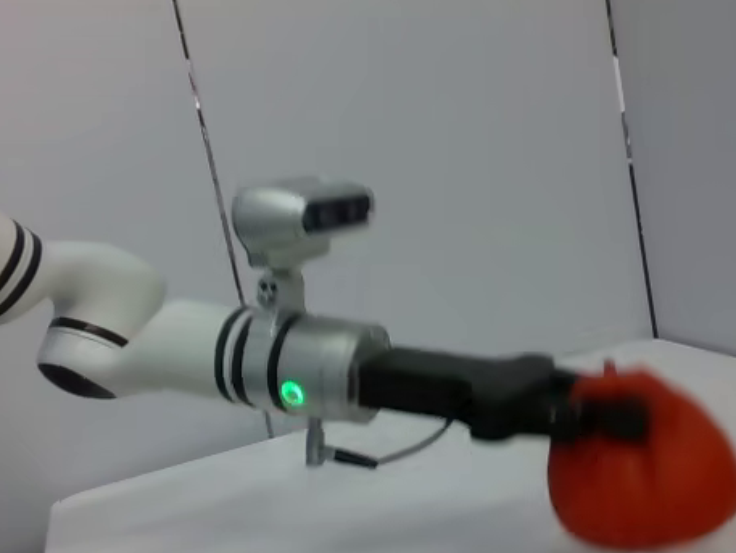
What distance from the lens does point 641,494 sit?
1.503 ft

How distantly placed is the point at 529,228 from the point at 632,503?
1.721 ft

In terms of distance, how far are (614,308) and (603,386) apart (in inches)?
20.61

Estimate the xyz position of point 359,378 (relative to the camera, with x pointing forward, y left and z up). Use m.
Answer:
(0.531, 0.004, -0.056)

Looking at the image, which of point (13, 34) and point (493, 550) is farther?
point (13, 34)

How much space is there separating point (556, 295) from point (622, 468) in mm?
519

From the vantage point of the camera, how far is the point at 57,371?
59.5 cm

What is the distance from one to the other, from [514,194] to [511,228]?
33mm

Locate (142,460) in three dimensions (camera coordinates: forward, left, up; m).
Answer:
(0.872, 0.201, -0.164)

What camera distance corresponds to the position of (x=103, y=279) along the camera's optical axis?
600mm

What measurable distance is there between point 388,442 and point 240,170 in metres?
0.279

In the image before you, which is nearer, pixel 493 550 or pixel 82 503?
pixel 493 550

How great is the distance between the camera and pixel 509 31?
933 mm

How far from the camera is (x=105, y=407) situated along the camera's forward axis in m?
0.860

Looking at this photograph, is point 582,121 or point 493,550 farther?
point 582,121

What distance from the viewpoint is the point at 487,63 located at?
0.931 meters

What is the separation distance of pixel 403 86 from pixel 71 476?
461 mm

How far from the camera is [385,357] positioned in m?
0.535

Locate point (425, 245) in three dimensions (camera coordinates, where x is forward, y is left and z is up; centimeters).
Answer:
(93.6, -5.6, 2.9)

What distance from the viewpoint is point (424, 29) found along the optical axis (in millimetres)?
913

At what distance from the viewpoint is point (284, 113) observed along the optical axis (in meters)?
0.890
